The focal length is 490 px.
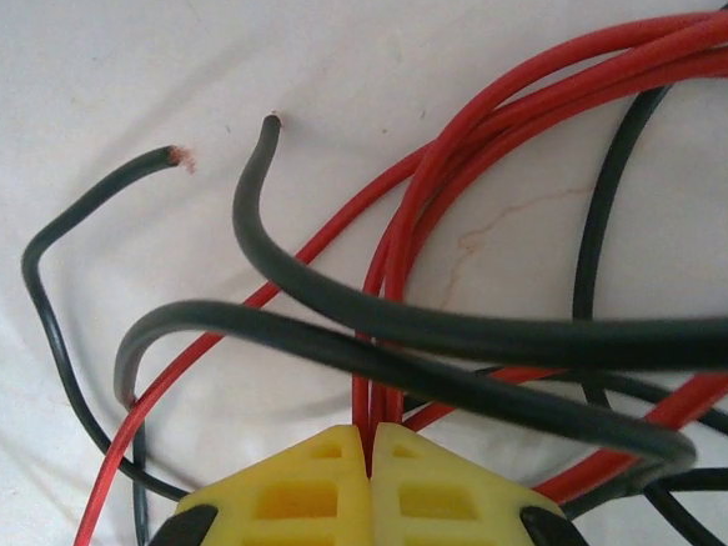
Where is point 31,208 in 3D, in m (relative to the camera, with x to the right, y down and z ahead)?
(-0.081, -0.016, 0.119)

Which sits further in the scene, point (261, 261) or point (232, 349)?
point (232, 349)

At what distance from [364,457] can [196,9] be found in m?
0.09

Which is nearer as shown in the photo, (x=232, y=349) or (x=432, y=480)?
(x=432, y=480)

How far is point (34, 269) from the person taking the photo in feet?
0.40

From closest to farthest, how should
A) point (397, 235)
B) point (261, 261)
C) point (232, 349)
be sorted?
1. point (261, 261)
2. point (397, 235)
3. point (232, 349)

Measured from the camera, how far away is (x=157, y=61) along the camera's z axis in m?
0.10

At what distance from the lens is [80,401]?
129mm

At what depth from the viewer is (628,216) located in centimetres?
7.9

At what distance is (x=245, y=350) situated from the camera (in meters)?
0.11

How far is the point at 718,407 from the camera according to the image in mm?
84

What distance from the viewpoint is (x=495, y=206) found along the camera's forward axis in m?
0.09

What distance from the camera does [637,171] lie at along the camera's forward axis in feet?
0.25

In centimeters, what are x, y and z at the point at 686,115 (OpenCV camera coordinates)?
(4.8, -2.3, 7.3)

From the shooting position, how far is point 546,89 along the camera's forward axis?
0.07 metres

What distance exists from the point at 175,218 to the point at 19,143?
4.5 centimetres

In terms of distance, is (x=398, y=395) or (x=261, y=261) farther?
(x=398, y=395)

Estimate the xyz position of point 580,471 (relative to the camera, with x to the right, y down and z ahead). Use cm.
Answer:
(3.8, 3.5, 8.6)

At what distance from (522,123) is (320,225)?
0.04m

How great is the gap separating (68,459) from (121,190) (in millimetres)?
88

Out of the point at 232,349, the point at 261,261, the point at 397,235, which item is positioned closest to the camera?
the point at 261,261

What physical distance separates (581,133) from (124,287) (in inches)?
4.07
